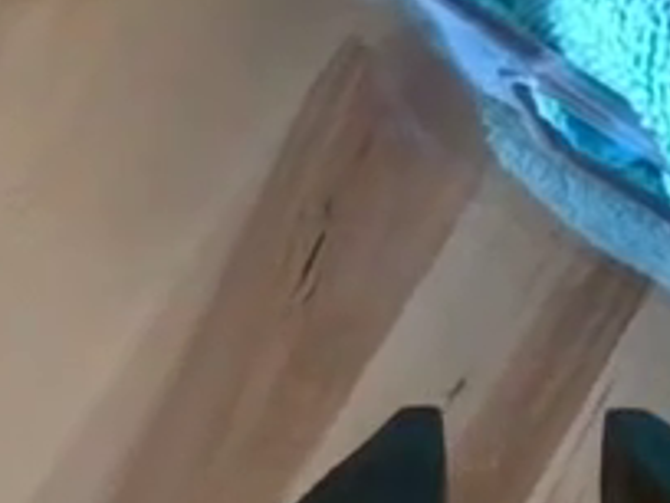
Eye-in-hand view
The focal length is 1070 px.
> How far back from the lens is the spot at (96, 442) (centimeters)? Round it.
about 23 centimeters
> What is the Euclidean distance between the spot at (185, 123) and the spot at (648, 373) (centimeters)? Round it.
about 11 centimeters
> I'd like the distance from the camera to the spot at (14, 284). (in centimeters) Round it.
about 23 centimeters
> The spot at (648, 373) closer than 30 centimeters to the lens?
yes
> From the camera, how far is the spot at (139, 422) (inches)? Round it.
about 9 inches
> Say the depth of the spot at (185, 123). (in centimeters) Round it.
about 24 centimeters
